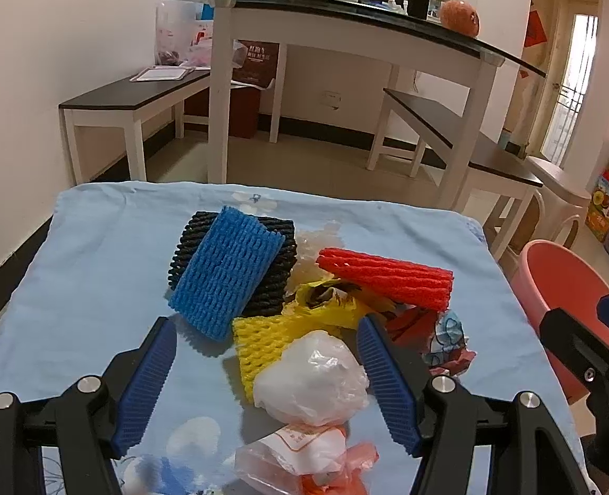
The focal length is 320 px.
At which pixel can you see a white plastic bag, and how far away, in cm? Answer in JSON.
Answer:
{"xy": [310, 385], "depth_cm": 15.4}

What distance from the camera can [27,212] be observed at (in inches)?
27.77

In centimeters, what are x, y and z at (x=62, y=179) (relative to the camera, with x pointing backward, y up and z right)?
(-84.4, 22.4, -80.4)

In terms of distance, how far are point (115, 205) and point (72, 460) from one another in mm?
327

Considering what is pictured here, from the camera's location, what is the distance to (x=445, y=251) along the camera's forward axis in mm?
354

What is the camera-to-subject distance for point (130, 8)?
88.6cm

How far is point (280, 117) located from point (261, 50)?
44.9 centimetres

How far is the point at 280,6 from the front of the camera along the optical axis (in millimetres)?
523

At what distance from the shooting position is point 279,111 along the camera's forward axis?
166.9cm

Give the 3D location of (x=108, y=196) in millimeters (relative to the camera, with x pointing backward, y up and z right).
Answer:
(-315, 58, -221)

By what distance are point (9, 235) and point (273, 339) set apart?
93.3 cm

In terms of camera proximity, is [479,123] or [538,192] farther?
[538,192]

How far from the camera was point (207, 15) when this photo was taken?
4.325 ft

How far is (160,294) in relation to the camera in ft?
0.82

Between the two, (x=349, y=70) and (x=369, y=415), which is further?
(x=349, y=70)

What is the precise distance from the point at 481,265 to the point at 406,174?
150.7 centimetres

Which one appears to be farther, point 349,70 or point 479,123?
point 349,70

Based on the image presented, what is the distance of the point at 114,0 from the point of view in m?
0.77
